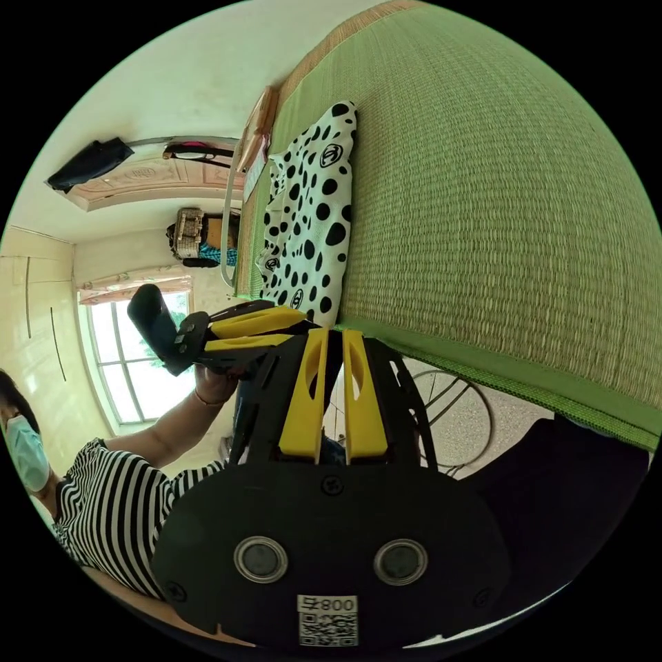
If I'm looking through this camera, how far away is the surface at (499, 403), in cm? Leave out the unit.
43.7
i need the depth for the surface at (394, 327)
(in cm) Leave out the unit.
14.5
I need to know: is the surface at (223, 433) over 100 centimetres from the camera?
Yes.
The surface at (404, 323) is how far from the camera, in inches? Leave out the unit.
5.4
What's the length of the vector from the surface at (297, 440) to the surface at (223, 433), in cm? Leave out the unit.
407.4
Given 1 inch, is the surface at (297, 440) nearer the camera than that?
No.
